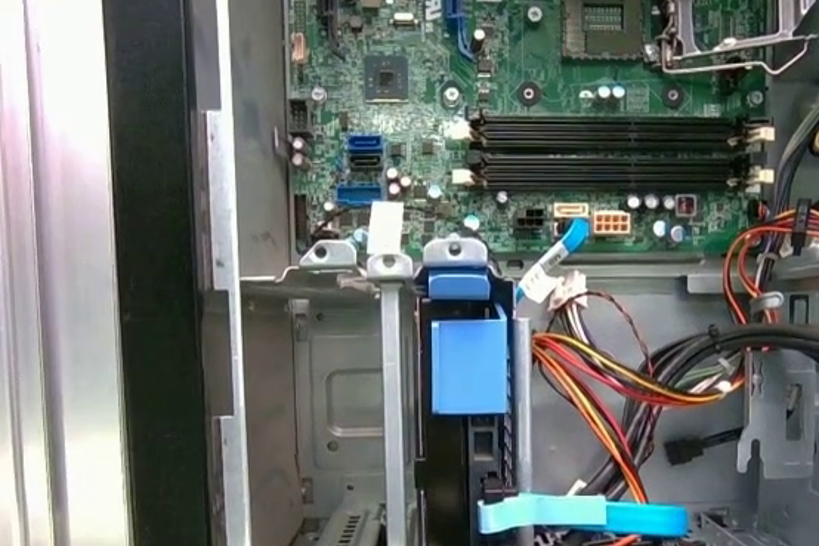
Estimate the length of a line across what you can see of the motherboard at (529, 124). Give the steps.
Real size ≈ 23.2 cm
Opposite edges: (289, 124), (751, 124)
Size in the image = 751 - 289 = 462 px
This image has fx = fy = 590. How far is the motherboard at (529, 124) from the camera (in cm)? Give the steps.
Depth = focal length × real size / size in the image = 590 × 23.2 / 462 = 29.6 cm
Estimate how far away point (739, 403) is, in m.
0.33
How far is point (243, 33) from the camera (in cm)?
23.2
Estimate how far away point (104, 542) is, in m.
0.32
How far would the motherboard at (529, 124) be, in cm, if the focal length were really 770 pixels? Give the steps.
Depth = focal length × real size / size in the image = 770 × 23.2 / 462 = 38.7 cm
